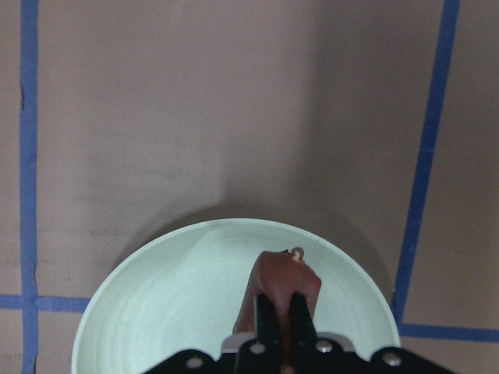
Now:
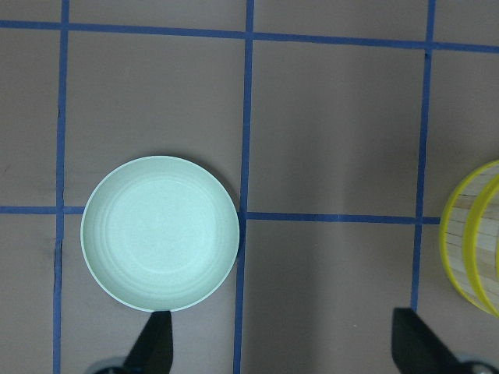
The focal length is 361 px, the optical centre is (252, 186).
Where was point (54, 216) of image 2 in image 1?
[20, 313]
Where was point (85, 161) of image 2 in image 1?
[81, 209]
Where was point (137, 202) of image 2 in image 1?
[188, 298]
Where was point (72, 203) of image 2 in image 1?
[55, 291]
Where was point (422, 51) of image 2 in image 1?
out of view
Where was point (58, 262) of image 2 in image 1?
out of view
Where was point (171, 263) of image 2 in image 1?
out of view
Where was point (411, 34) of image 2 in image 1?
out of view
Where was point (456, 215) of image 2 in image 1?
out of view
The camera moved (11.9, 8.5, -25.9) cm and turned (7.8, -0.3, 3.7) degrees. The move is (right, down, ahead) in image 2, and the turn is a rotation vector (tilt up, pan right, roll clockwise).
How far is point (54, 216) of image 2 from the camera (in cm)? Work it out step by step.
In image 1: (20, 313)
Lens distortion: small
Without the rotation = (20, 313) rotated by (-7.8, 0.3, -3.7) degrees = (19, 387)
Shift in y = 387 - 216 = 171 px
Pixels from centre = 387 - 186 = 201 px
Depth = (focal length × move down - pixels from centre × move ahead) / shift = (361 × 8.5 - 201 × (-25.9)) / 171 = (3068.5 - (-5205.9)) / 171 = 8274.4 / 171 = 48.4 cm
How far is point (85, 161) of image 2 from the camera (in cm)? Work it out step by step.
In image 1: (81, 209)
Lens distortion: small
Without the rotation = (81, 209) rotated by (-7.8, 0.3, -3.7) degrees = (83, 270)
Shift in y = 270 - 161 = 109 px
Pixels from centre = 270 - 186 = 84 px
Depth = (focal length × move down - pixels from centre × move ahead) / shift = (361 × 8.5 - 84 × (-25.9)) / 109 = (3068.5 - (-2175.6)) / 109 = 5244.1 / 109 = 48.1 cm
